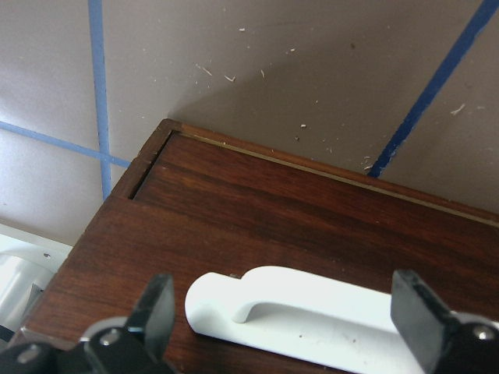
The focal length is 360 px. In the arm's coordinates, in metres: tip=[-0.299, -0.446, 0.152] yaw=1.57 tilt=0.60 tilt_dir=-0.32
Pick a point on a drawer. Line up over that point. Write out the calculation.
Drawer: at (272, 210)
Spot straight below the gripper: (316, 94)
Error right in the image ≈ -0.020 m
Error up in the image ≈ -0.055 m
Image right, in the arm's axes = (cos(yaw), sin(yaw)) = (cos(1.57), sin(1.57)) = (0.001, 1.000)
Image up, in the arm's axes = (-sin(yaw), cos(yaw)) = (-1.000, 0.001)
Move = error right × image right + error up × image up = -0.020 × (0.001, 1.000) + (-0.055) × (-1.000, 0.001) = (0.055, -0.020) m
New position = tip + move = (-0.299, -0.446) + (0.055, -0.020) = (-0.244, -0.466) m
Distance to move = √(0.055² + (-0.020)²) = 0.059 m
Lined up before moving (within 0.02 m)? 0.059 ≥ 0.02, so no
